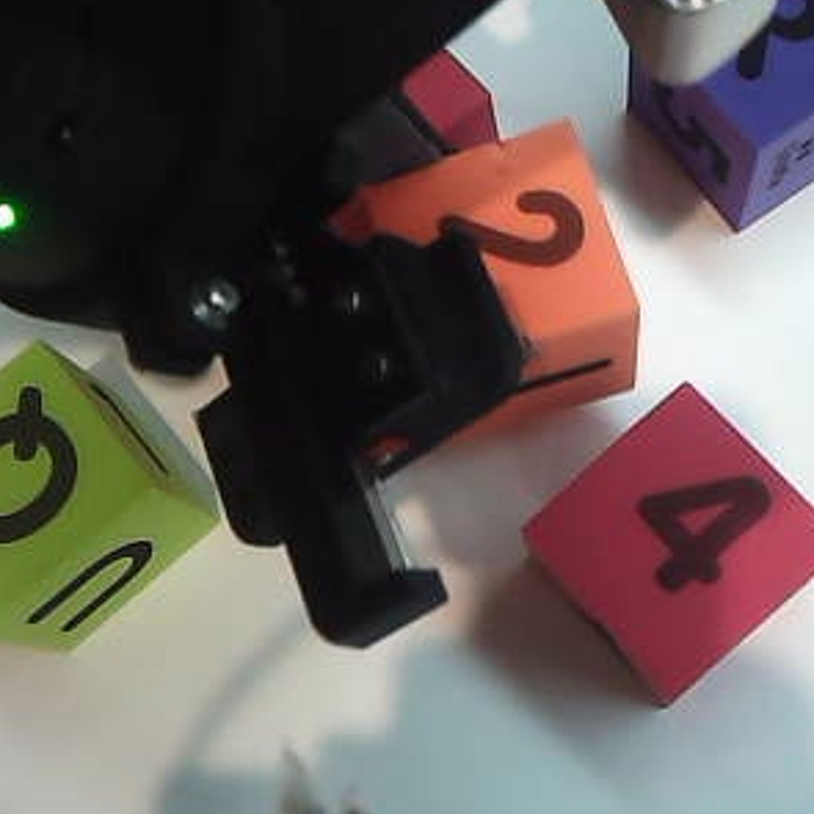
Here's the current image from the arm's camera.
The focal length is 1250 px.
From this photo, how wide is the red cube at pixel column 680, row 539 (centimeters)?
Around 5.2 centimeters
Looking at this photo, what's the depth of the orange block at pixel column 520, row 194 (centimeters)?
Around 28.3 centimeters
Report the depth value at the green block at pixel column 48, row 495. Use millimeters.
Around 291 millimeters
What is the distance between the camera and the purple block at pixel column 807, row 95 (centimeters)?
Around 29.9 centimeters
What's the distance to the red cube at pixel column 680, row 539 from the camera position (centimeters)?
Around 27.3 centimeters
